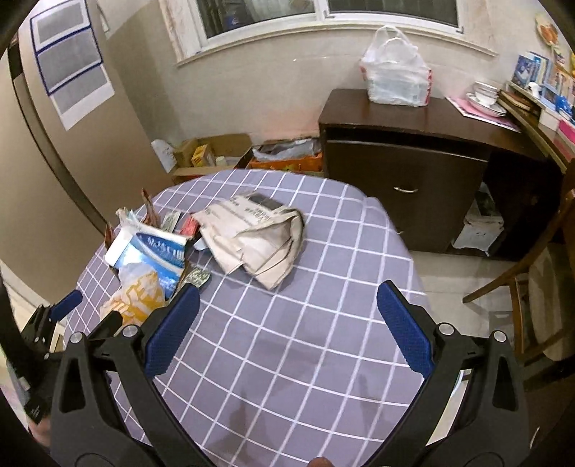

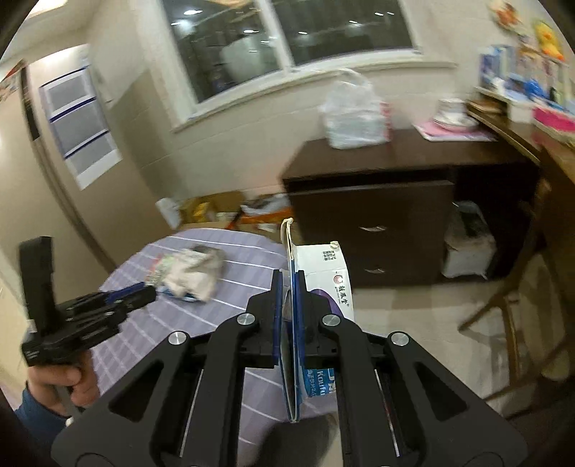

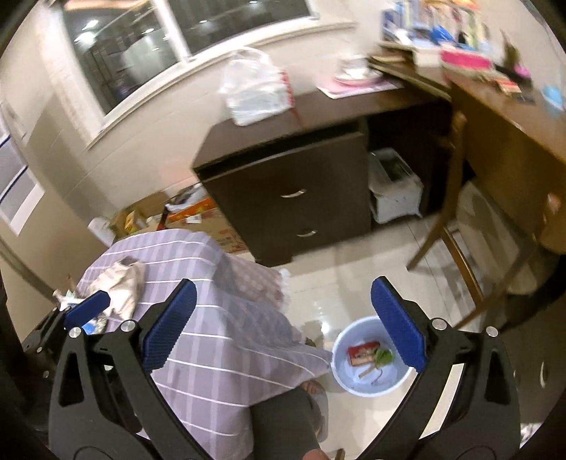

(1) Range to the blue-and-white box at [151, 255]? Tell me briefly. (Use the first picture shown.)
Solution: Maybe 25.0cm.
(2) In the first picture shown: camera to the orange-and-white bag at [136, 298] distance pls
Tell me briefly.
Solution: About 19.2cm from the camera.
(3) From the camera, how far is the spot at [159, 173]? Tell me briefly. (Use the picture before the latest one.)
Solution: The camera is 155.1cm from the spot at [159, 173].
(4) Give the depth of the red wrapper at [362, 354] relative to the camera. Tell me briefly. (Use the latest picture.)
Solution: Its depth is about 64.6cm.
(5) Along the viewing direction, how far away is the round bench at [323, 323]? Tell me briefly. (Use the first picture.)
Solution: 19.3cm, roughly.
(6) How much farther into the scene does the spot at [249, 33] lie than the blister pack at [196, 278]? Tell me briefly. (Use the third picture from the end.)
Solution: By about 55.3cm.
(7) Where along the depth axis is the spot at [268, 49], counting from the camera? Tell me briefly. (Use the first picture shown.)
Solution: About 78.8cm from the camera.
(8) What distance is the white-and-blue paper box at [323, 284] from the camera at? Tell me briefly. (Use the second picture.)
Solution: Its depth is about 13.2cm.
